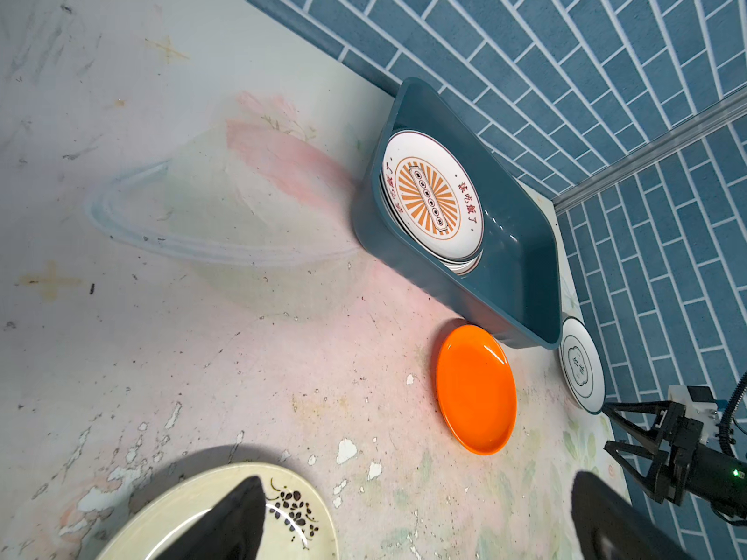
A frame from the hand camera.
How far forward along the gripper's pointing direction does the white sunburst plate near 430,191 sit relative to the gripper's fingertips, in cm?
about 37.1 cm

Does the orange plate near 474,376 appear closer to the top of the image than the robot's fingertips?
yep

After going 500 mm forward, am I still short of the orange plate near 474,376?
nope

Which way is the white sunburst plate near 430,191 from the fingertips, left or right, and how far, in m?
right: 0.023 m

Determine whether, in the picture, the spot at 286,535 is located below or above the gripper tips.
below

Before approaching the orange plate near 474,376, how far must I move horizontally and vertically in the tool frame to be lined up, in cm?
right: 8.0 cm and down: 17.7 cm

